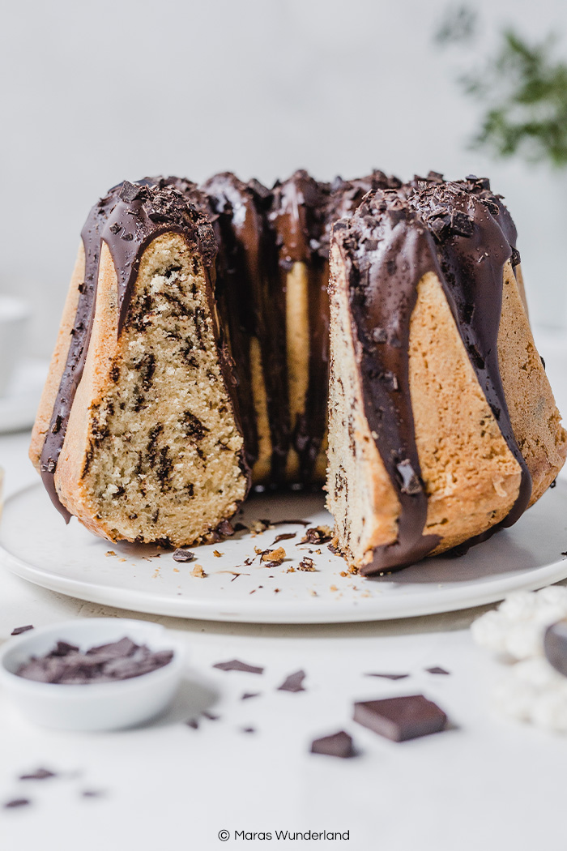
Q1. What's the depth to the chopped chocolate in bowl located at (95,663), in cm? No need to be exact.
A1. 53 centimeters

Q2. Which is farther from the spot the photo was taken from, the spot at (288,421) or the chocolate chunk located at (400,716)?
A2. The spot at (288,421)

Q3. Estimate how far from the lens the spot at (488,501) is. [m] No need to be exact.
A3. 0.63 meters

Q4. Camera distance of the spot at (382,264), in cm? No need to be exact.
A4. 62 centimeters

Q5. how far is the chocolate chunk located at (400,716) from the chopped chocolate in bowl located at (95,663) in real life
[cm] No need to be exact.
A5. 11 centimeters

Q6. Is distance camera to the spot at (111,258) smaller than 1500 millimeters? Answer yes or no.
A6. Yes

